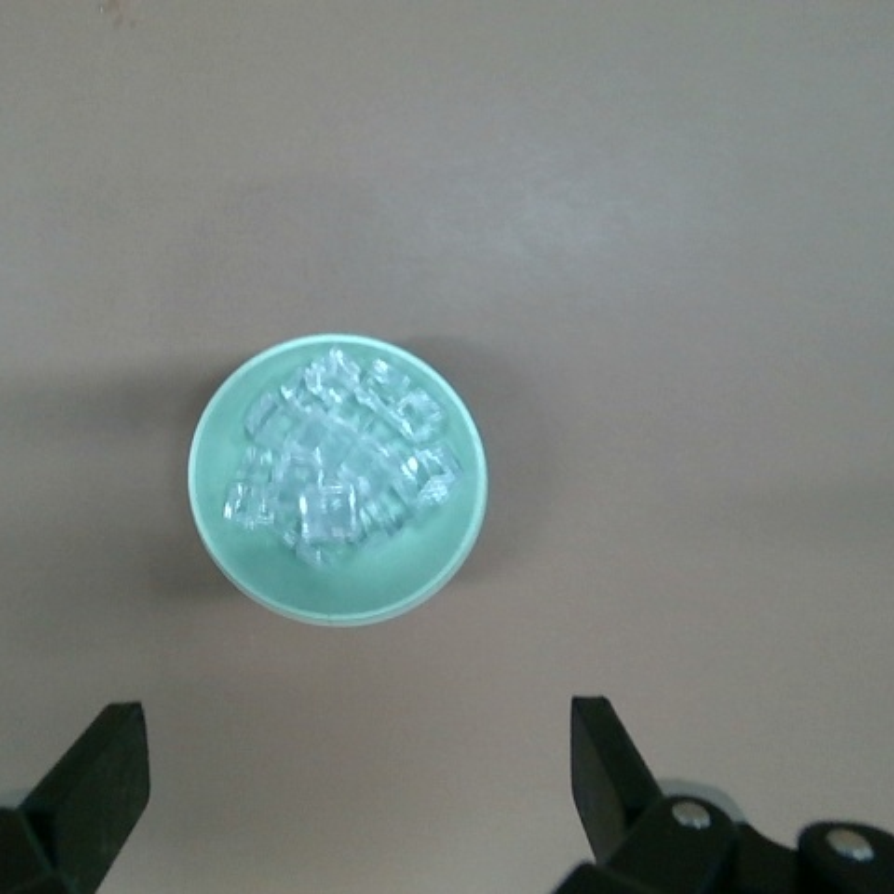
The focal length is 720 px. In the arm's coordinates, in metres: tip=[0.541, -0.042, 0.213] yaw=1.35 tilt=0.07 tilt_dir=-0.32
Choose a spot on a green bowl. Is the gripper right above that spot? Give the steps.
Green bowl: pixel (392, 576)
Going straight down, the gripper lands at: (382, 501)
Gap right in the picture ≈ 0.004 m
Gap up in the picture ≈ -0.035 m
Picture right, in the arm's axes = (cos(yaw), sin(yaw)) = (cos(1.35), sin(1.35)) = (0.219, 0.976)
Picture up, in the arm's axes = (-sin(yaw), cos(yaw)) = (-0.976, 0.219)
Move = gap right × picture right + gap up × picture up = 0.004 × (0.219, 0.976) + (-0.035) × (-0.976, 0.219) = (0.035, -0.004) m
Target = tip + move = (0.541, -0.042) + (0.035, -0.004) = (0.576, -0.046) m
Distance to move = √(0.035² + (-0.004)²) = 0.035 m
Lined up (within 0.02 m)? 0.035 ≥ 0.02, so no
